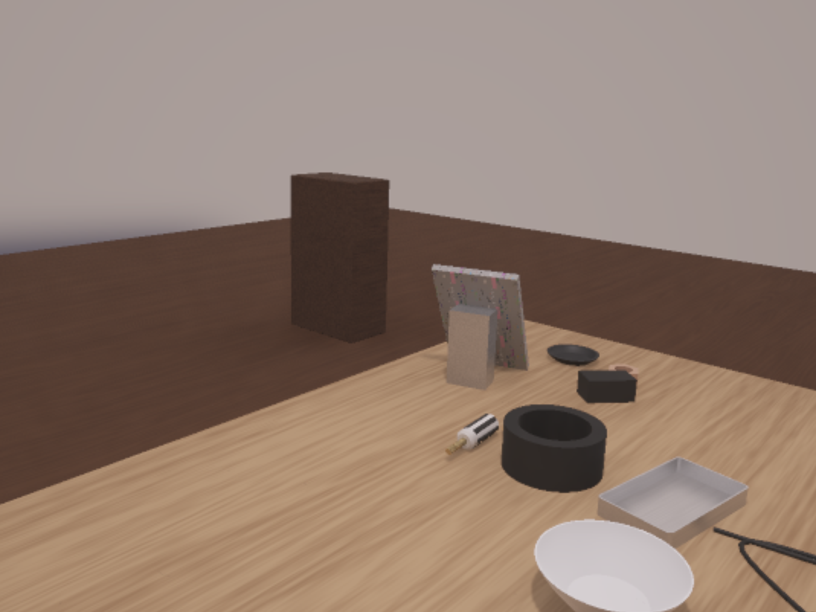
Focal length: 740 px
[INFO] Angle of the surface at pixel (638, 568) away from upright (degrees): 42°
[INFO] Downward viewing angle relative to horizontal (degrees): 16°
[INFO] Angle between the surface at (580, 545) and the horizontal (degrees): 51°
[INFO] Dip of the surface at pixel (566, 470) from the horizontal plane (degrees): 90°
